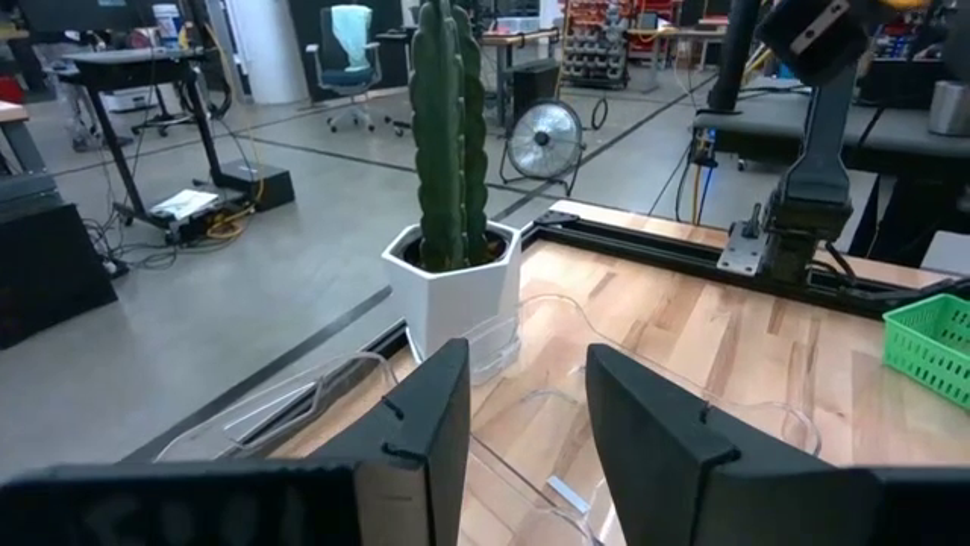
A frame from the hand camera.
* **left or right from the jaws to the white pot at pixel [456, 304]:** left
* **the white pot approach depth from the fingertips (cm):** 33.5
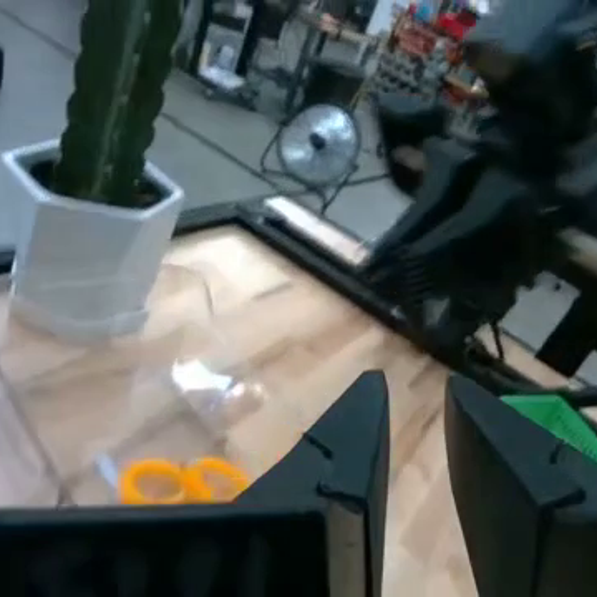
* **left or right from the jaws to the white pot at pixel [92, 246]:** left
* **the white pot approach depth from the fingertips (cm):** 33.5
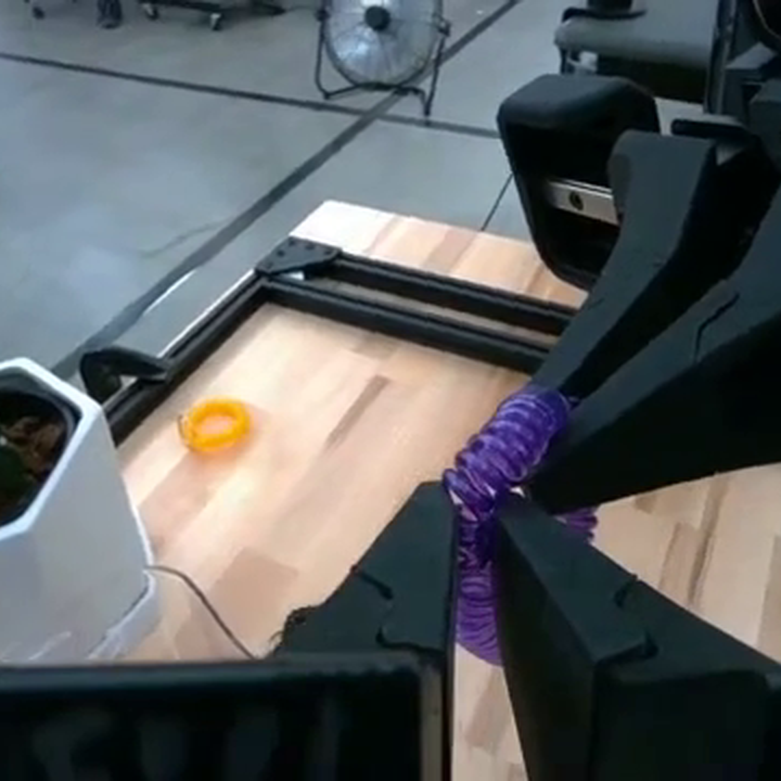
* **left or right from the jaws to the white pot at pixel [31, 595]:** left
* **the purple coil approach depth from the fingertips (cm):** 0.6
